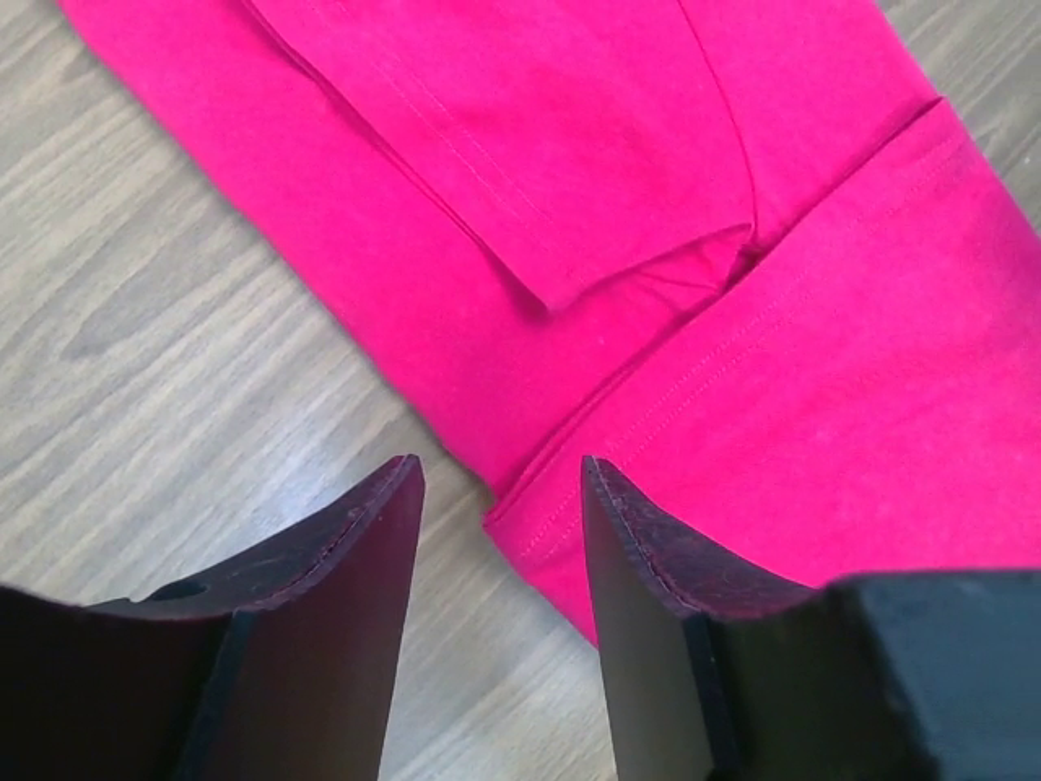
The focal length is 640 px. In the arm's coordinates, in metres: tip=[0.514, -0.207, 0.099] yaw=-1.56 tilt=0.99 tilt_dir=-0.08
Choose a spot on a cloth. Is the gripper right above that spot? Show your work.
Cloth: pixel (662, 235)
Going straight down, the gripper lands at: (481, 465)
Gap right in the picture: about 0.064 m
Gap up in the picture: about 0.079 m
Picture right, in the arm's axes = (cos(yaw), sin(yaw)) = (cos(-1.56), sin(-1.56)) = (0.011, -1.000)
Picture up, in the arm's axes = (-sin(yaw), cos(yaw)) = (1.000, 0.011)
Move = gap right * picture right + gap up * picture up = 0.064 * (0.011, -1.000) + 0.079 * (1.000, 0.011) = (0.080, -0.063) m
Target = tip + move = (0.514, -0.207) + (0.080, -0.063) = (0.594, -0.270) m
Length of the move = sqrt(0.080^2 + (-0.063)^2) = 0.102 m
Lined up (within 0.02 m)? 0.102 >= 0.02, so no
